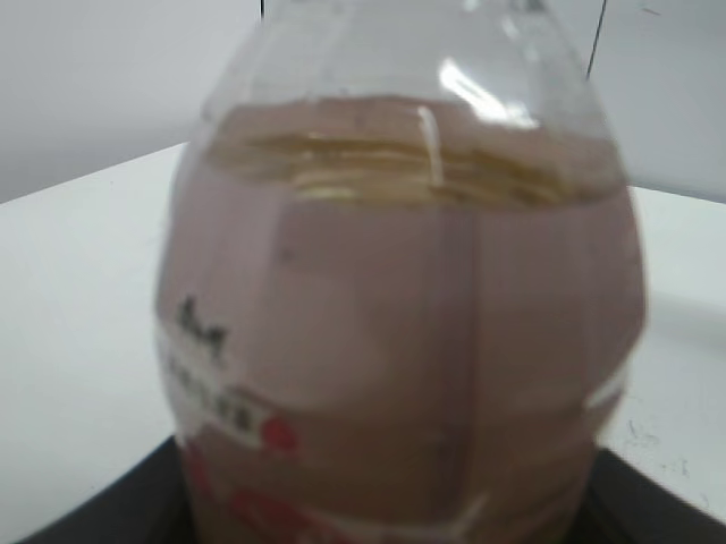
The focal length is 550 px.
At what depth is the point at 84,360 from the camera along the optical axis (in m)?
0.246

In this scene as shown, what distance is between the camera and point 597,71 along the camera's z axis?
0.500 meters

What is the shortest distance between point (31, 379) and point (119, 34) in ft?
1.208

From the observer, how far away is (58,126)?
479 mm

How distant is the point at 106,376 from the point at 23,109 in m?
0.317

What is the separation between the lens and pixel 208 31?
56.4 centimetres

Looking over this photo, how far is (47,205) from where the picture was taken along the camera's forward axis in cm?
36.0

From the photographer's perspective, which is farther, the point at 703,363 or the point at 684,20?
the point at 684,20

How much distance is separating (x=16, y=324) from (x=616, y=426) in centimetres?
26.3

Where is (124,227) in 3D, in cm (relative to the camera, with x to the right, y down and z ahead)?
(-15.4, -1.9, 35.5)

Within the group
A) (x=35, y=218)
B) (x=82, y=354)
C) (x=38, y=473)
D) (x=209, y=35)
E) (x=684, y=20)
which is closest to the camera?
(x=38, y=473)

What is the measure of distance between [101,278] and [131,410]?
0.339 ft

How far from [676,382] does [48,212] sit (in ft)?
1.188

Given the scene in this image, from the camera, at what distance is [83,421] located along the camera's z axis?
8.57 inches

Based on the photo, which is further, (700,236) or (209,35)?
(209,35)

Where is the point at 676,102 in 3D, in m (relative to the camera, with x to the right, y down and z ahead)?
(0.261, -0.130, 0.473)

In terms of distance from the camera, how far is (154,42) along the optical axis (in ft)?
1.714

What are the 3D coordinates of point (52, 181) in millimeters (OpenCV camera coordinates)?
(-272, -65, 486)

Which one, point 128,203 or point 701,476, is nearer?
point 701,476

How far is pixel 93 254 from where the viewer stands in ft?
1.053

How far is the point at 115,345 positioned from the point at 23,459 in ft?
0.222

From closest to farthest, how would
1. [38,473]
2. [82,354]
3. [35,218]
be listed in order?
[38,473]
[82,354]
[35,218]

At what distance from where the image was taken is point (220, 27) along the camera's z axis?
575mm
